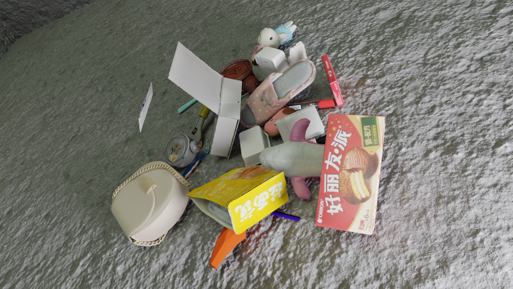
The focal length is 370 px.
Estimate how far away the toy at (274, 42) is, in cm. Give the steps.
Opposite edges: (251, 59), (296, 26)
Physical span across the line of sight ≈ 19.7 cm
Span in the image = sqrt((296 - 251)^2 + (59 - 26)^2) = 56 px
Depth = focal length * physical span / span in the image = 370 * 19.7 / 56 = 130.2 cm
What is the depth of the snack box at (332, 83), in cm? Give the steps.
Opposite edges: (324, 55), (341, 106)
Physical span across the line of sight ≈ 15.1 cm
Span in the image = sqrt((341 - 324)^2 + (106 - 55)^2) = 54 px
Depth = focal length * physical span / span in the image = 370 * 15.1 / 54 = 103.5 cm
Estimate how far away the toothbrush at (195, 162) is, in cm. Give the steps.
Opposite edges: (210, 146), (183, 177)
Physical span across the line of sight ≈ 12.1 cm
Span in the image = sqrt((210 - 183)^2 + (177 - 146)^2) = 41 px
Depth = focal length * physical span / span in the image = 370 * 12.1 / 41 = 109.2 cm
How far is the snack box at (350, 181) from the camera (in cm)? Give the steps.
Opposite edges: (358, 115), (343, 230)
Physical span across the line of sight ≈ 23.8 cm
Span in the image = sqrt((358 - 343)^2 + (230 - 115)^2) = 116 px
Depth = focal length * physical span / span in the image = 370 * 23.8 / 116 = 75.9 cm
